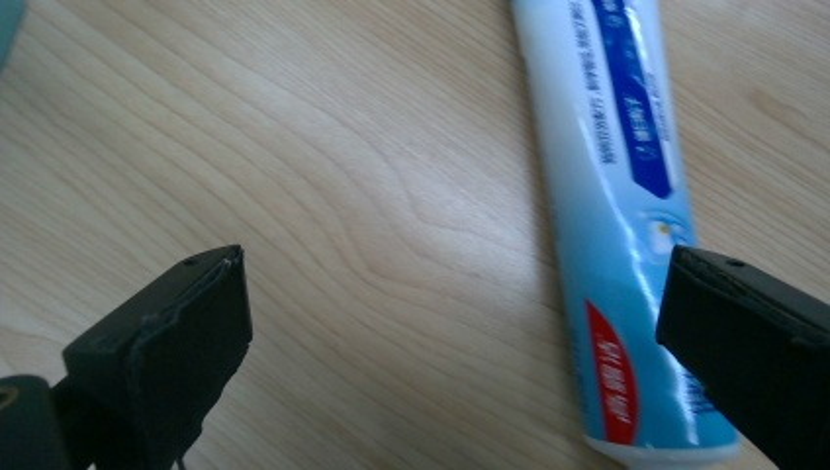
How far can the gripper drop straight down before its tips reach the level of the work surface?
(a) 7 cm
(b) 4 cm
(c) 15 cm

b

